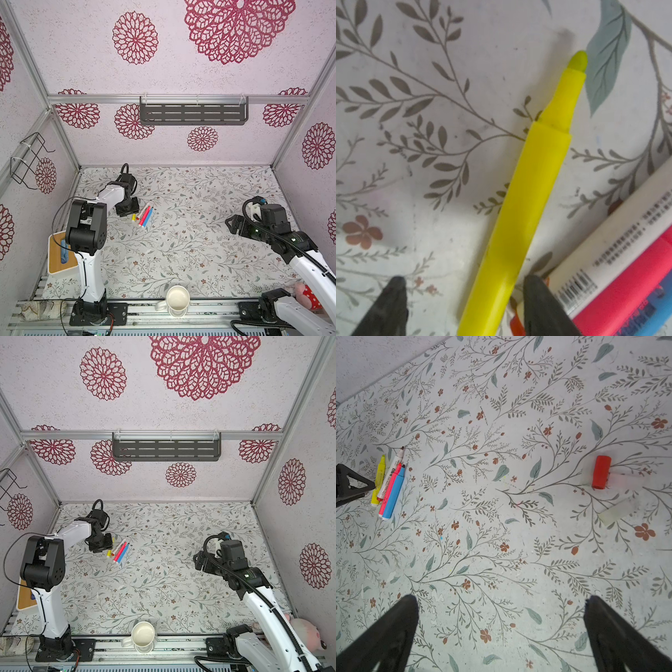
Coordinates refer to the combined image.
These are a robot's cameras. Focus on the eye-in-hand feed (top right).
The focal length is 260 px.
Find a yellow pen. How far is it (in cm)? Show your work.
Position in the image: (525, 202)
Edge pixels: (505, 196), (543, 210)
Apparent size = sqrt((543 - 505)^2 + (210 - 196)^2) = 40 px
True size ≈ 1.5 cm
Distance = focal length * true size / apparent size = 260 * 1.5 / 40 = 9.8 cm
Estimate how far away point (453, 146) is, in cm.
10.1
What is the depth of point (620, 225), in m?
0.10
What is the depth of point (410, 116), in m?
0.10
